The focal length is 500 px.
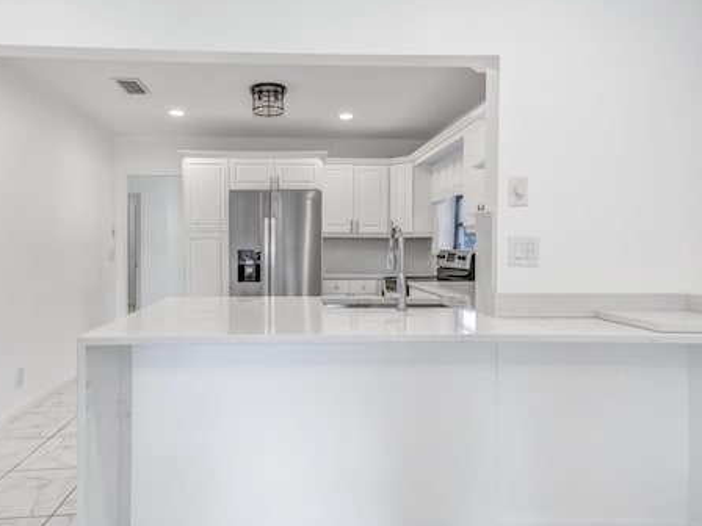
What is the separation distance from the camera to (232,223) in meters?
4.55

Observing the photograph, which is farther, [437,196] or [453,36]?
[437,196]

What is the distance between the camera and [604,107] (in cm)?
210

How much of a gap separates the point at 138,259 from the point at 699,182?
4866 mm

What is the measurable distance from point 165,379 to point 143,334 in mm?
452

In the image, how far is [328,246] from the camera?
5.46m

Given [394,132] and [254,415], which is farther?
[394,132]

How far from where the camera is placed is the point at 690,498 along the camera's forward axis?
2.11m

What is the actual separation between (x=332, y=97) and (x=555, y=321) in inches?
103

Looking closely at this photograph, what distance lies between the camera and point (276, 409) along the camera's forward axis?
193 centimetres

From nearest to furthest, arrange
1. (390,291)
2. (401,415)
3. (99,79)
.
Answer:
(401,415), (99,79), (390,291)

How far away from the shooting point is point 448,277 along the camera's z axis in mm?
4197

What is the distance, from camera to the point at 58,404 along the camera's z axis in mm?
3397

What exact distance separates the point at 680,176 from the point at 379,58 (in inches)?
50.7

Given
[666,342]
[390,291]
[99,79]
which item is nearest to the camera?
[666,342]

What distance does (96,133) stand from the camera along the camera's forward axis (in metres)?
4.55

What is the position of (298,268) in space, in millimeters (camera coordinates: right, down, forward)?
(-498, 48, 4609)

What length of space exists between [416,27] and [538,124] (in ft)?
2.04

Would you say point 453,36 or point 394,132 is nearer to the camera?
point 453,36

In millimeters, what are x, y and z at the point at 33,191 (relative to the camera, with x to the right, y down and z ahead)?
(-2253, -506, 3343)

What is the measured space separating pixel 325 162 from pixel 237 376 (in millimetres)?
3391

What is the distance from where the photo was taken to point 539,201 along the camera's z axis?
82.3 inches

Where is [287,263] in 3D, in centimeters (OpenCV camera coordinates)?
(-60, 0, 459)
